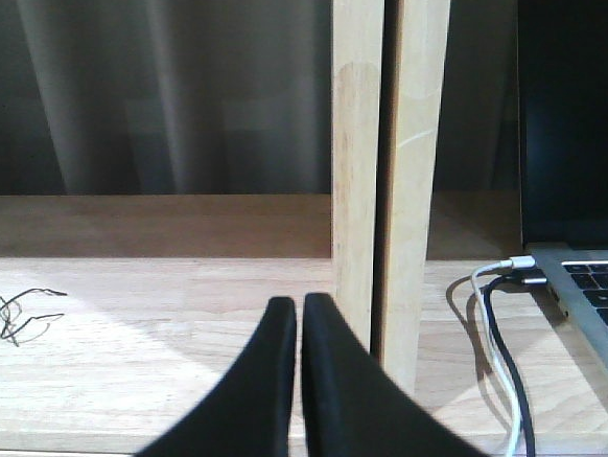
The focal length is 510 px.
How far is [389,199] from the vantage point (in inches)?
8.71

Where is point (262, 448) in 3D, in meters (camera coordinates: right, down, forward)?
(-0.005, 0.026, 0.064)

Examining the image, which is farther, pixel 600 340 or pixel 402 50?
pixel 600 340

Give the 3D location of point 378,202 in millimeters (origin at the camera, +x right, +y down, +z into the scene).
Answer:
(33, -12, 230)

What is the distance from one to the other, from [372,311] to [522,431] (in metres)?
0.112

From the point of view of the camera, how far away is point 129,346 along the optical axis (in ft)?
1.132

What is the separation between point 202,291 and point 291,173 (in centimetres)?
26.9

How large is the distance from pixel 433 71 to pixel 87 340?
28.4cm

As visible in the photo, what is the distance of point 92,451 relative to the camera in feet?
0.968

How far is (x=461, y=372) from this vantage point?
32.4cm

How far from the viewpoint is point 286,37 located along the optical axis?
55.8 centimetres

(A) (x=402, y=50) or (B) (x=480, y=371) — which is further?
(B) (x=480, y=371)

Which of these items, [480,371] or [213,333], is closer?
[480,371]

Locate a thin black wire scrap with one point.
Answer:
(19, 312)

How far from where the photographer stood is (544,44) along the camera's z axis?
42.3 cm

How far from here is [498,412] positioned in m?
0.298

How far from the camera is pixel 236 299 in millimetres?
384

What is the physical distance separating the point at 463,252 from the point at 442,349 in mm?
126
